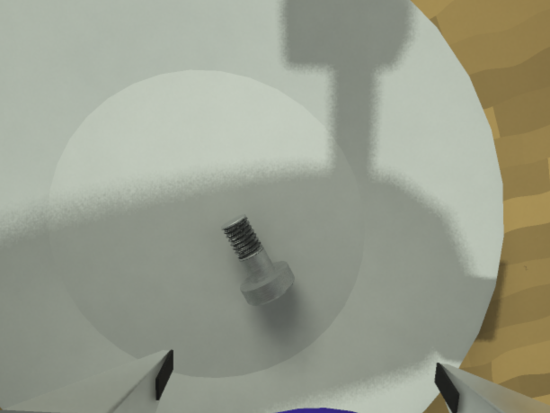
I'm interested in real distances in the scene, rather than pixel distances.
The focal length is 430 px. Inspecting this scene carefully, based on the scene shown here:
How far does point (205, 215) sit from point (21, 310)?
9.5 cm

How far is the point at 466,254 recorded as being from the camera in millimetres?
175

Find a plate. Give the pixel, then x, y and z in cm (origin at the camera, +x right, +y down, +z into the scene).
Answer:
[212, 144], at (-2.6, -2.6, 18.2)

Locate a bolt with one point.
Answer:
(257, 264)

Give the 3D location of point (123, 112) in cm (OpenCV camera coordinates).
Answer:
(-6.3, -4.0, 18.0)

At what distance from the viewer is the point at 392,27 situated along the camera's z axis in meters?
0.157

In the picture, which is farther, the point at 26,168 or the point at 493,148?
the point at 26,168

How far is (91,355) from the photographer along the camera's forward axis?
0.202m

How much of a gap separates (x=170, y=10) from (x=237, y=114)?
46mm

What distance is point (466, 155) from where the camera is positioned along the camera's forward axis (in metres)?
0.166

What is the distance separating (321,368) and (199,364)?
5.8 cm

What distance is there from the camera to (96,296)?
19.9 centimetres

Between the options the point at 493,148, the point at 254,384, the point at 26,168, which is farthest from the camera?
the point at 254,384

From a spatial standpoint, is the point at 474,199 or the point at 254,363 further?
the point at 254,363

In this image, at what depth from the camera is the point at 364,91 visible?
0.168 m

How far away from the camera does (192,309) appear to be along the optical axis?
19.9 centimetres

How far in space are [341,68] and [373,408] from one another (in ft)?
0.486

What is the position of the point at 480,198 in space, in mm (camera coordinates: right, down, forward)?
(81, -3, 169)

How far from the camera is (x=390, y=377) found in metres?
0.191
